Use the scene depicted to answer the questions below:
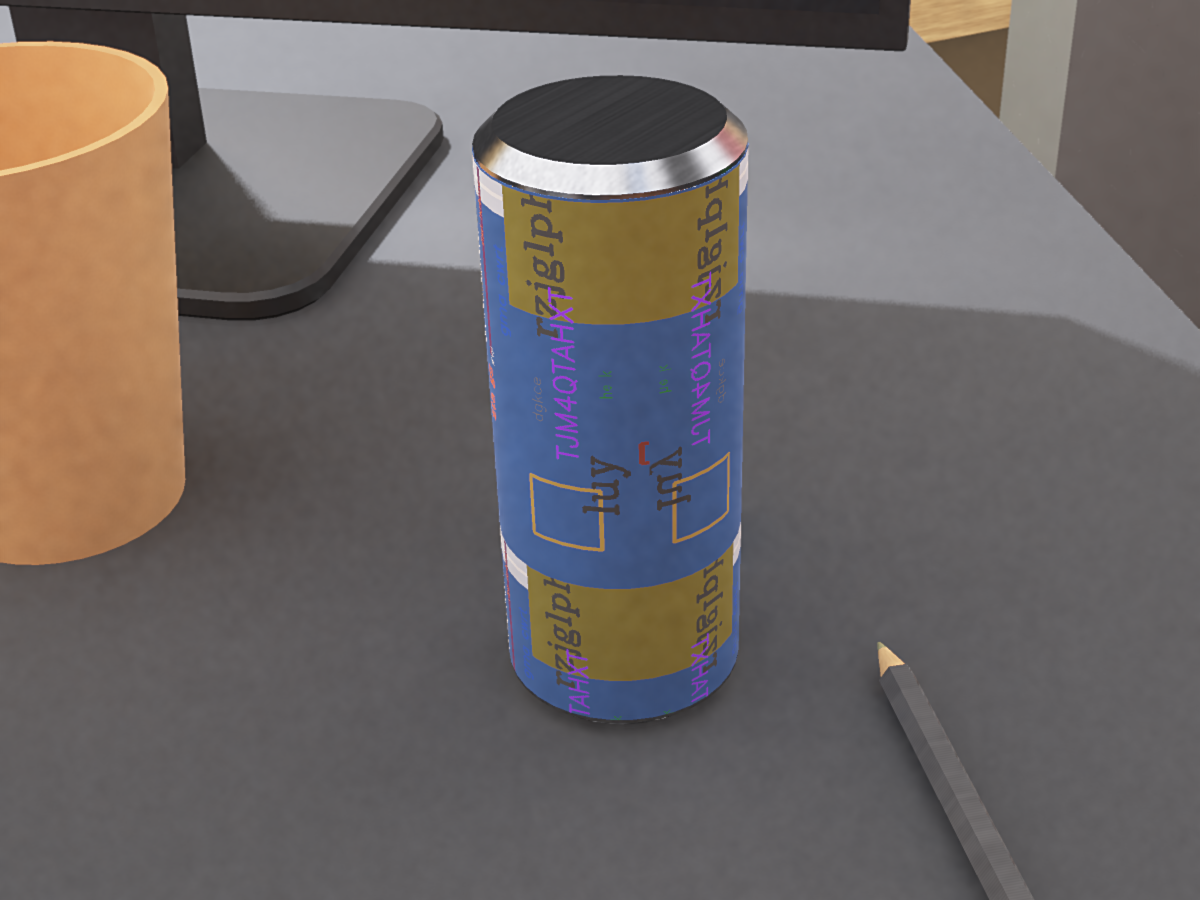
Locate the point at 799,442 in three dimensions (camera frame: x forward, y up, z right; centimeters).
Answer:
(47.5, 0.2, 5.6)

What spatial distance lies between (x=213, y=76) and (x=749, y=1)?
0.292 m

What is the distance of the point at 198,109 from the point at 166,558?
25.2cm

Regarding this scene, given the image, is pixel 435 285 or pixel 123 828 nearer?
pixel 123 828

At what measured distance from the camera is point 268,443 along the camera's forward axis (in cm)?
48.2

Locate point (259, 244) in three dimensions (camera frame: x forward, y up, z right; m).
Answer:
(0.568, 0.068, -0.113)

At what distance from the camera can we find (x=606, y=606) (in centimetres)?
35.7

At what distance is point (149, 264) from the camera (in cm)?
41.0

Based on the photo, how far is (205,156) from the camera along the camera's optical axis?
0.632 m

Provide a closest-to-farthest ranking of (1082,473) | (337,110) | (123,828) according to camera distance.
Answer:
(123,828), (1082,473), (337,110)

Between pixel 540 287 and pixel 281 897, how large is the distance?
0.132 meters

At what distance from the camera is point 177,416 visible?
17.64 inches

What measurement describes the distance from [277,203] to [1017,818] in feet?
1.158

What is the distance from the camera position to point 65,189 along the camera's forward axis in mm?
378

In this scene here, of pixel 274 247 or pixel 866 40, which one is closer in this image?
pixel 866 40

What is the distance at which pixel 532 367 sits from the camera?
1.087 ft

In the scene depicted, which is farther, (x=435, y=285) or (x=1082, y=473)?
(x=435, y=285)

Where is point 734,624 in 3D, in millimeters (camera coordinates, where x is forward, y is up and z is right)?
(381, -39, 30)

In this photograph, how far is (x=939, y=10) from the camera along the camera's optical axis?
3.421 m

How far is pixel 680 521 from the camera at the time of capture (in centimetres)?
34.8

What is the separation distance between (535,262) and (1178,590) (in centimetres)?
19.3

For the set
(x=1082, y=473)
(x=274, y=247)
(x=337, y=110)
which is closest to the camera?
(x=1082, y=473)

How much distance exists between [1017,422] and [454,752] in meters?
0.198
